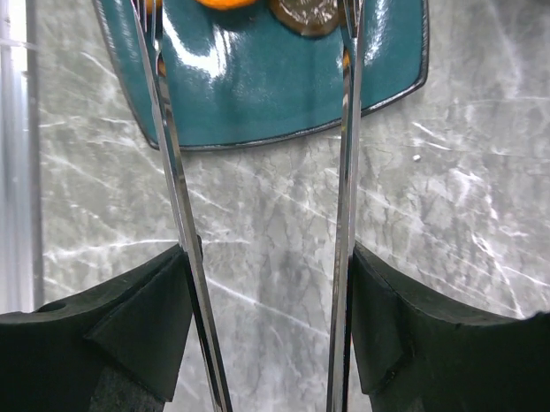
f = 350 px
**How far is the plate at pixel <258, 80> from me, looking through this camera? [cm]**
about 21.0 cm

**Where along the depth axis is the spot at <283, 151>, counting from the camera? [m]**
about 0.230 m

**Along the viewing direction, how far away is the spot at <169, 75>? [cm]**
about 21.0 cm

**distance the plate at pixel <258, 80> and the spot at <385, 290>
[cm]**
about 16.0 cm

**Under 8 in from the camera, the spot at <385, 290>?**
yes

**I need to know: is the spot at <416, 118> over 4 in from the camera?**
yes

